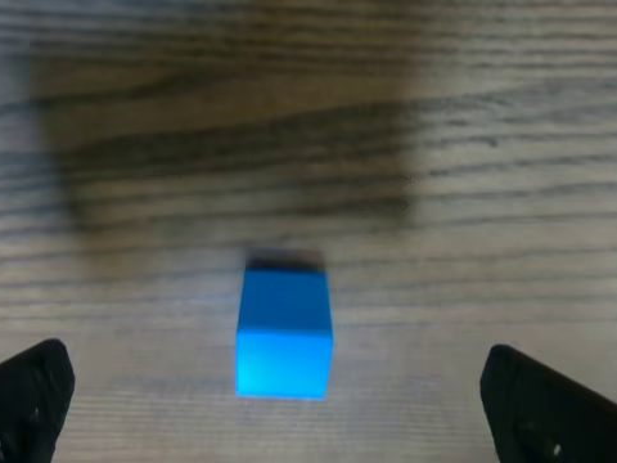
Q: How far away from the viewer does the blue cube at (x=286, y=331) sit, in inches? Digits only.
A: 4.3
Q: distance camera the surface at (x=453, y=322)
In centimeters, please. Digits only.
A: 14.5
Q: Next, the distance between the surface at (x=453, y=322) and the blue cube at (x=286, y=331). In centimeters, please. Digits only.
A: 6.5
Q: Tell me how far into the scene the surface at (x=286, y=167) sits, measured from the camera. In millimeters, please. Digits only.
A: 111
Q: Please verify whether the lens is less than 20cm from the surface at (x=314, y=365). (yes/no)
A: yes
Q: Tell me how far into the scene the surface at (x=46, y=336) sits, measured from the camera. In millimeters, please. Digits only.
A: 139
